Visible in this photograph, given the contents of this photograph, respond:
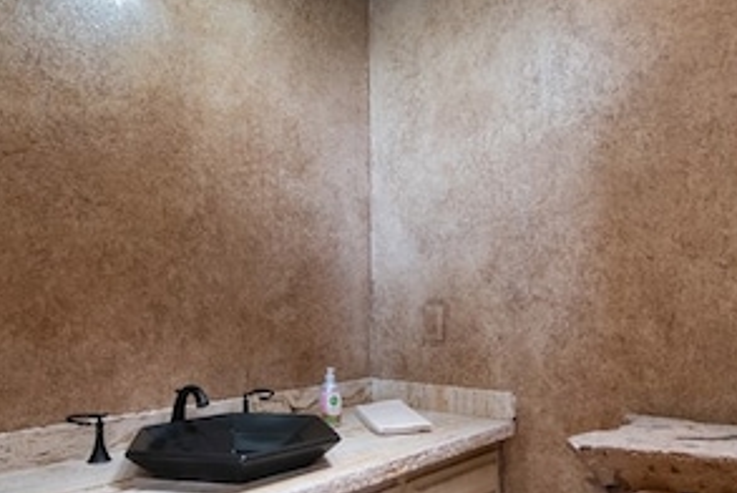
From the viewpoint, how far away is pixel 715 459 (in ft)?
4.07

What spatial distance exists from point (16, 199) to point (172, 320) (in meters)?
0.53

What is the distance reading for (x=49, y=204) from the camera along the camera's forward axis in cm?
156

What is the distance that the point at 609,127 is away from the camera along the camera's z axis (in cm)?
179

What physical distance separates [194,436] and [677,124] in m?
1.62

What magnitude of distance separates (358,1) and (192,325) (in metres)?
1.54

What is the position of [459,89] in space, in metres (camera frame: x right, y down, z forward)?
(0.35, -0.58, 2.18)

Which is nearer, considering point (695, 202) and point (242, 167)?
point (695, 202)

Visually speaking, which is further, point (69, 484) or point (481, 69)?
point (481, 69)

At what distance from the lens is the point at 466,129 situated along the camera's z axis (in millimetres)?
2137

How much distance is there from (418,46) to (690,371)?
1552 millimetres

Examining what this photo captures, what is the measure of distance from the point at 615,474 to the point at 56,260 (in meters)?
1.57

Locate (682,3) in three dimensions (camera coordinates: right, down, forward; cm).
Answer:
(93, -70, 169)

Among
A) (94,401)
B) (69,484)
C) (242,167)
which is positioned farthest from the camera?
(242,167)

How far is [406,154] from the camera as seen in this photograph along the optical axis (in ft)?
7.60

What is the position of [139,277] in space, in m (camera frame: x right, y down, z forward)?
(-0.68, 0.11, 1.72)

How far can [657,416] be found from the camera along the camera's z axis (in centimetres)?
162

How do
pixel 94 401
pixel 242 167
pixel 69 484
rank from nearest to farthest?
pixel 69 484, pixel 94 401, pixel 242 167

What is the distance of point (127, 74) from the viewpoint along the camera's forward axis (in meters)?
1.74

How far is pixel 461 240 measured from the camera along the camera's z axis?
82.8 inches

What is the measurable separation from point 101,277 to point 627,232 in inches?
61.4

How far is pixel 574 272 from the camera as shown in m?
1.82

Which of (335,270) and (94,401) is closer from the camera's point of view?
(94,401)
